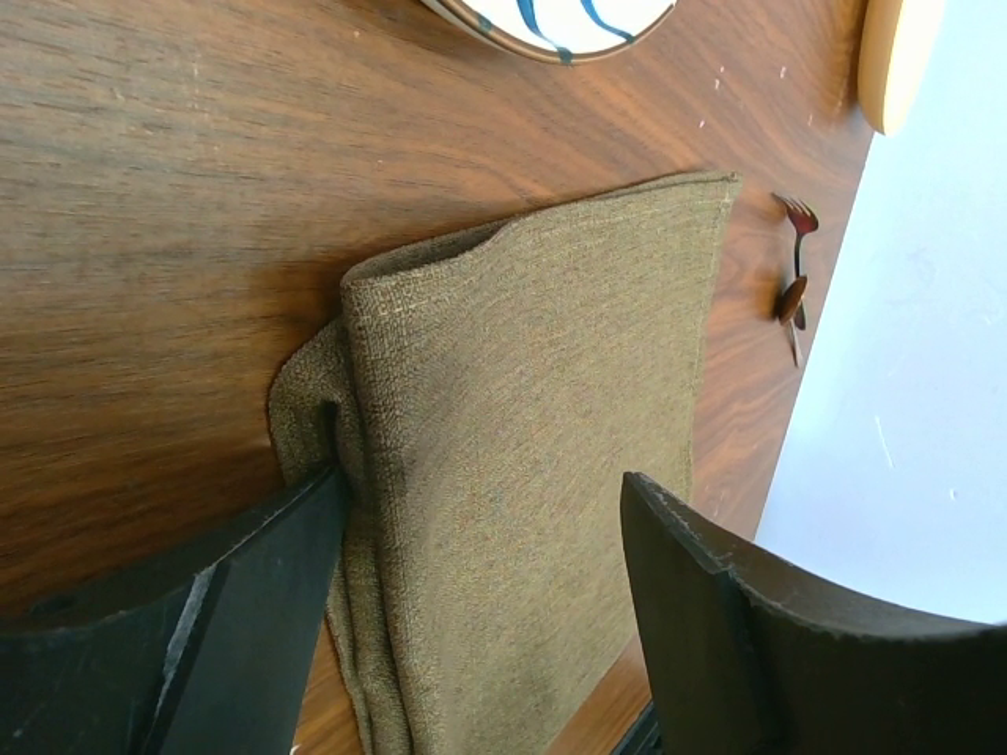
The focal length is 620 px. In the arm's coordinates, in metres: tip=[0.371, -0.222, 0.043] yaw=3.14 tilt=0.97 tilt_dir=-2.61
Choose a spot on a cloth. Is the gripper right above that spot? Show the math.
Cloth: at (505, 365)
Spot straight below the gripper: (425, 459)
Gap right in the picture ~ 0.043 m
Gap up in the picture ~ 0.011 m
Picture right, in the arm's axes = (cos(yaw), sin(yaw)) = (cos(3.14), sin(3.14)) = (-1.000, 0.002)
Picture up, in the arm's axes = (-sin(yaw), cos(yaw)) = (-0.002, -1.000)
Move = gap right * picture right + gap up * picture up = 0.043 * (-1.000, 0.002) + 0.011 * (-0.002, -1.000) = (-0.043, -0.011) m
New position = tip + move = (0.371, -0.222) + (-0.043, -0.011) = (0.328, -0.233) m
Distance to move = sqrt((-0.043)**2 + (-0.011)**2) = 0.044 m
Lined up (within 0.02 m)? 0.044 >= 0.02, so no
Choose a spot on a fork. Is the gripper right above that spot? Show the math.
Fork: at (803, 216)
Spot straight below the gripper: (425, 459)
Gap right in the picture ~ 0.359 m
Gap up in the picture ~ 0.023 m
Picture right, in the arm's axes = (cos(yaw), sin(yaw)) = (cos(3.14), sin(3.14)) = (-1.000, 0.002)
Picture up, in the arm's axes = (-sin(yaw), cos(yaw)) = (-0.002, -1.000)
Move = gap right * picture right + gap up * picture up = 0.359 * (-1.000, 0.002) + 0.023 * (-0.002, -1.000) = (-0.359, -0.022) m
New position = tip + move = (0.371, -0.222) + (-0.359, -0.022) = (0.012, -0.244) m
Distance to move = sqrt((-0.359)**2 + (-0.022)**2) = 0.360 m
Lined up (within 0.02 m)? 0.360 >= 0.02, so no
